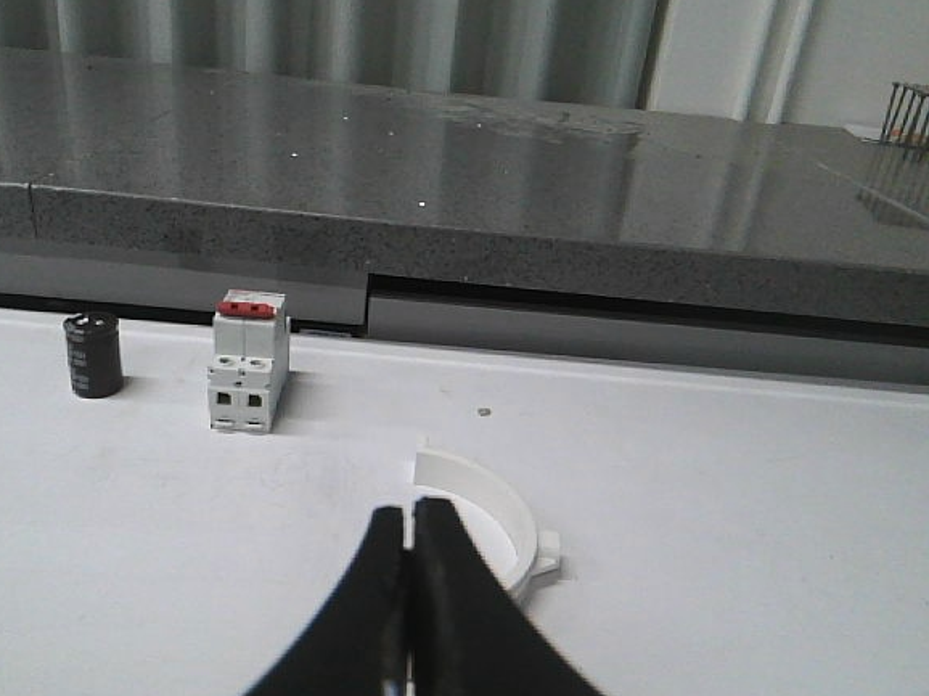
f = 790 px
<question>How far does the black cylinder at pixel 97,356 lie from the point of view of this shot? Tell me briefly.</question>
<answer>About 47.1 centimeters from the camera.</answer>
<question>What size is the black cylinder at pixel 97,356 along its longest edge? Answer in a sentence.</question>
<answer>It comes to about 5.4 centimeters.</answer>
<question>distance from camera to the red switch at pixel 248,362? Answer in a sentence.</question>
<answer>Its depth is about 45.7 centimeters.</answer>
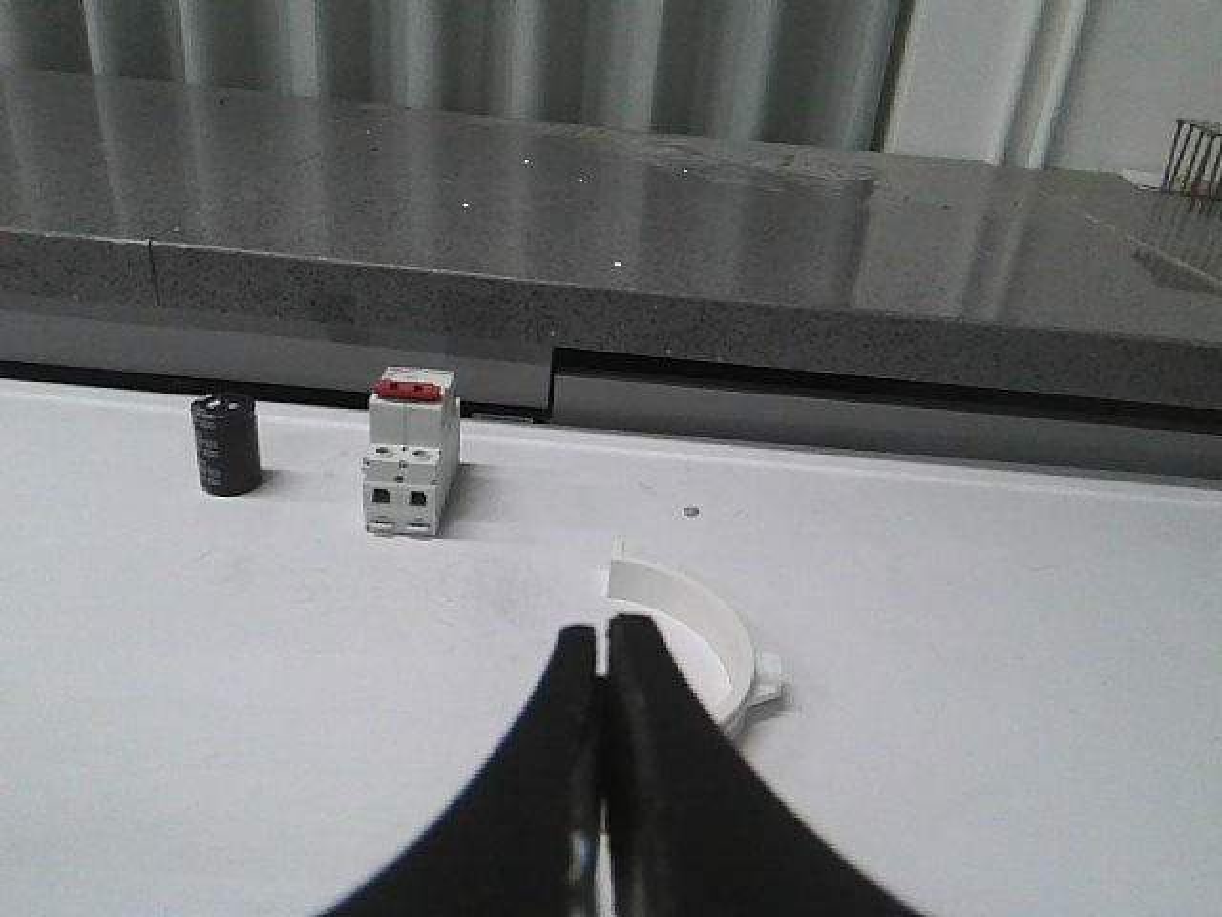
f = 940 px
<question>How far does the black cylinder at pixel 228,442 lie from the point of view of this shot? Tell me briefly.</question>
<answer>About 46.9 centimeters from the camera.</answer>
<question>What size is the red switch at pixel 407,449 along its longest edge? Answer in a sentence.</question>
<answer>It comes to about 8.3 centimeters.</answer>
<question>distance from camera to the red switch at pixel 407,449? Answer in a sentence.</question>
<answer>Its depth is about 45.7 centimeters.</answer>
